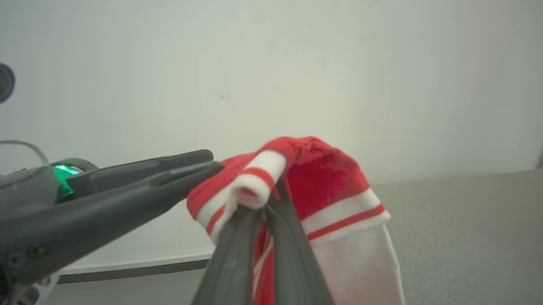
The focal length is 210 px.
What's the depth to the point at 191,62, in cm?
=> I'd say 51.1 centimetres.
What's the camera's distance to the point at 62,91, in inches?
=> The point at 62,91 sits about 18.8 inches away.
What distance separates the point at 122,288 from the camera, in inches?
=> 24.0 inches, roughly.
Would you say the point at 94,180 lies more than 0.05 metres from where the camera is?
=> Yes
